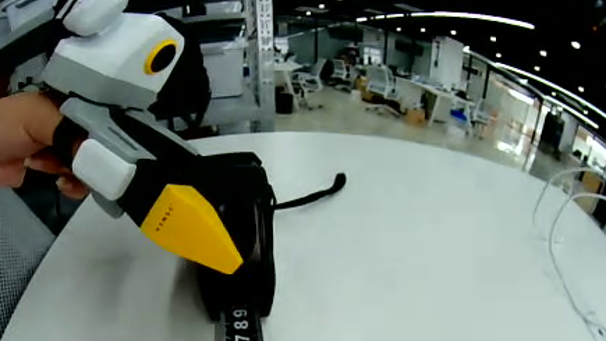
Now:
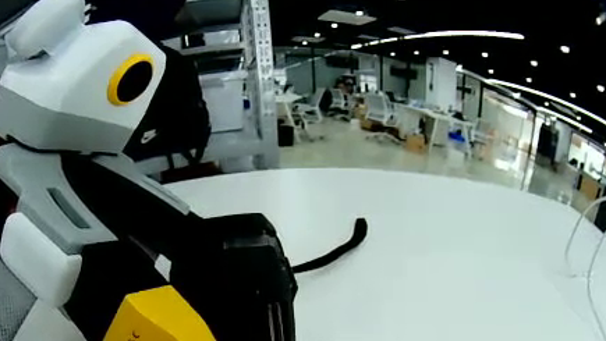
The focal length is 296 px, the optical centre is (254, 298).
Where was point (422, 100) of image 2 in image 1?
[426, 77]
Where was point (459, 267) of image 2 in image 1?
[426, 218]
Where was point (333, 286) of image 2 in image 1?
[312, 227]
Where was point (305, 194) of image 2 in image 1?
[296, 154]
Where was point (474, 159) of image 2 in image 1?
[475, 138]
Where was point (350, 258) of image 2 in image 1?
[328, 204]
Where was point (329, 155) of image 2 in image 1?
[327, 123]
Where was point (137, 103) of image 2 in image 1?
[162, 73]
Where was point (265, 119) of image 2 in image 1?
[263, 86]
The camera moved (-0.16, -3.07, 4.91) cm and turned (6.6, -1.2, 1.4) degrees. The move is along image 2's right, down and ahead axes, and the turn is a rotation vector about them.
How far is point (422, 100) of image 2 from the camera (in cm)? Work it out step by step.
Match in image 1: (426, 77)
Lens distortion: too large to triangulate
Depth ~ 374.0 cm
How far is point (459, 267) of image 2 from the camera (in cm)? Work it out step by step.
Match in image 1: (426, 218)
Lens distortion: too large to triangulate
Depth ~ 22.9 cm
